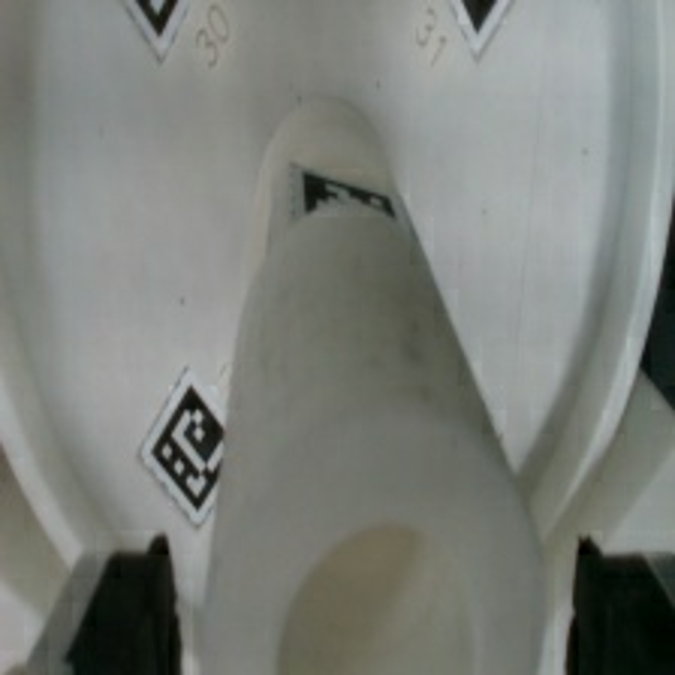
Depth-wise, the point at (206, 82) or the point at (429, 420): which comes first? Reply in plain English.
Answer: The point at (429, 420), I think.
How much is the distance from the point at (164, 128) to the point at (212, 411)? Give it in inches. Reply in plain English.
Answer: ~2.1 in
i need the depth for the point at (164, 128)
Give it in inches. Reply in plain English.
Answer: That's 5.4 in.
